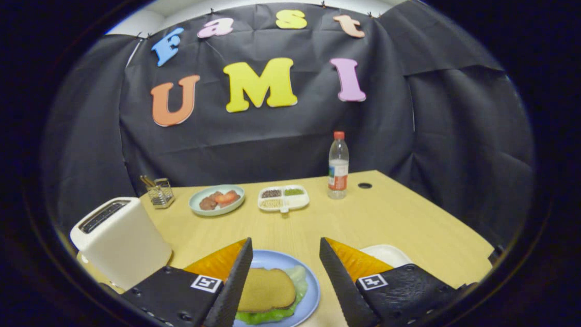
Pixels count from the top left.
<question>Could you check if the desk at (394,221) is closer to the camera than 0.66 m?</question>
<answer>yes</answer>
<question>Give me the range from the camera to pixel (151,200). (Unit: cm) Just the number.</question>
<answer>44.3</answer>
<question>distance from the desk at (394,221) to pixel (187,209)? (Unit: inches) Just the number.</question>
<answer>24.8</answer>
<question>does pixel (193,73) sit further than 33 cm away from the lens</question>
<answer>yes</answer>
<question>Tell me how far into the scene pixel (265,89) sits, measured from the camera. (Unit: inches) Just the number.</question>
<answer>28.9</answer>
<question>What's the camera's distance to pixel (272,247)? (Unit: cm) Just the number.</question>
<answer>30.4</answer>
